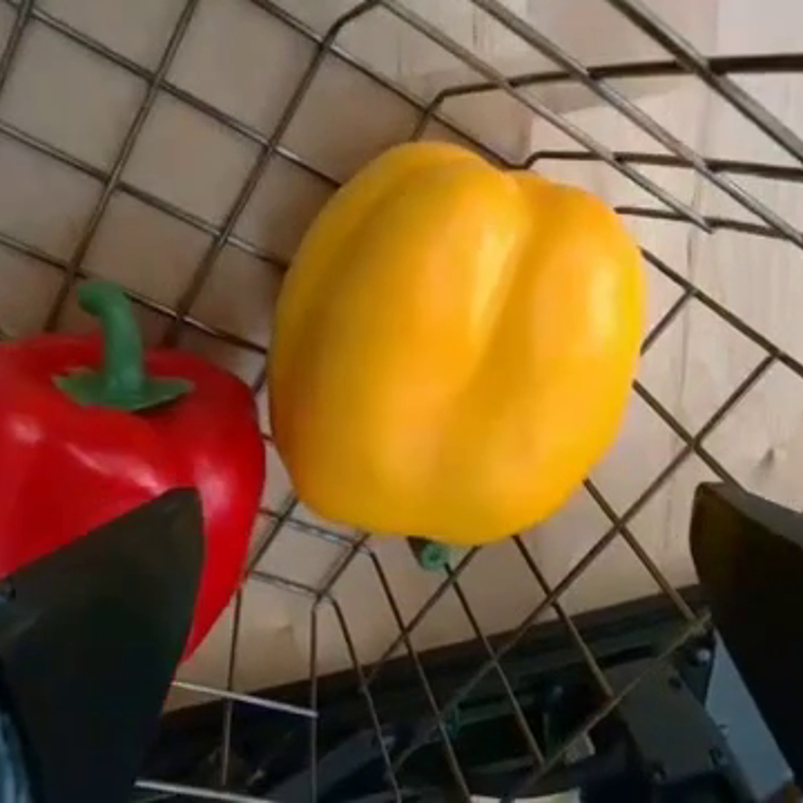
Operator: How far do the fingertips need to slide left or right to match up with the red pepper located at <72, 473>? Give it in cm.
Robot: left: 6.4
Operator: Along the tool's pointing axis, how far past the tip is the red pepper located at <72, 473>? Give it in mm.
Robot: 20
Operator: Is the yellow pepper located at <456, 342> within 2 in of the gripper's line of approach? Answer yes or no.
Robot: yes
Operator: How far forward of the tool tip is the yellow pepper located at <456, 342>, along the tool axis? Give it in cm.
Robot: 3.2
